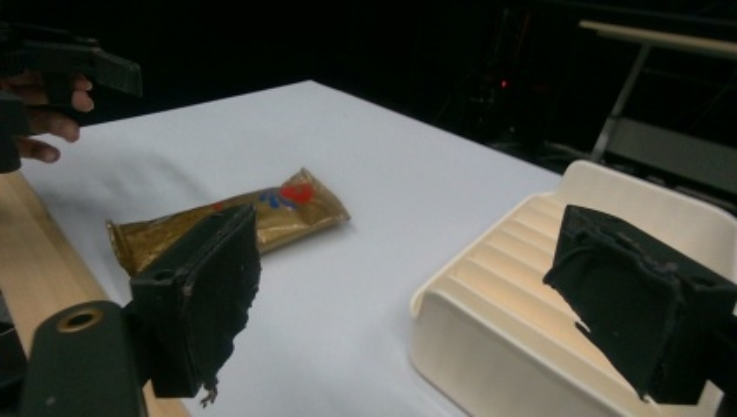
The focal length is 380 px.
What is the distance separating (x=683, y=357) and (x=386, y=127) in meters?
0.567

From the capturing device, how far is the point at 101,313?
0.207 ft

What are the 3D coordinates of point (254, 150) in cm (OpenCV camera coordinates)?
(-15.1, -7.7, 50.5)

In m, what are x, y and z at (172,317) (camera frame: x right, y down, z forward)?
(-0.033, 0.018, 0.063)

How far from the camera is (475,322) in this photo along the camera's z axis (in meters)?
0.186

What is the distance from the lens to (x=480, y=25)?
1.534m

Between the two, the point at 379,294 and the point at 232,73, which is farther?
the point at 232,73

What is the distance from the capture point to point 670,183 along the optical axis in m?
1.840

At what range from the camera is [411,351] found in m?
0.246

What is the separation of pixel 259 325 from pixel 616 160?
2.025 metres

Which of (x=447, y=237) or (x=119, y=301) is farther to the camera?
(x=447, y=237)

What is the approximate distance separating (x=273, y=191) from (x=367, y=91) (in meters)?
1.424

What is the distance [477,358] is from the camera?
197 mm

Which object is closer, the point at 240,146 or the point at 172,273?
the point at 172,273

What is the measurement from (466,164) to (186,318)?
0.497m

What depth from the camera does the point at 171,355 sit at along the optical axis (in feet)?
0.214

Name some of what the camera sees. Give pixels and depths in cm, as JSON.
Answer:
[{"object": "packet", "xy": [278, 221], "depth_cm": 34.1}, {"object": "tray", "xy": [537, 313], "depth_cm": 23.1}]

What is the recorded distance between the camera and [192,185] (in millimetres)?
425
